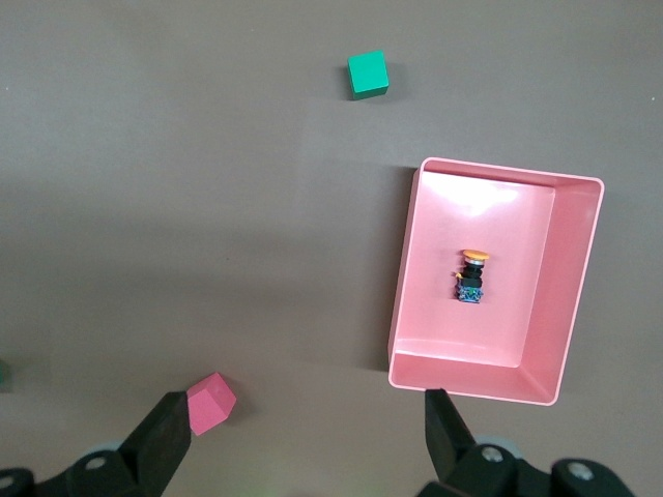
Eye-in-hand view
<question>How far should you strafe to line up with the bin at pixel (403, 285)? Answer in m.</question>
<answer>Right: 0.111 metres.</answer>
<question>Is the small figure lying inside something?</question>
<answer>Yes, it is inside the pink bin.</answer>
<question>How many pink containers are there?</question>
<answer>Just one.</answer>
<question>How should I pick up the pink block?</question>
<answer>Open the gripper wide enough to fit around it, then close gently on two opposite faces.</answer>
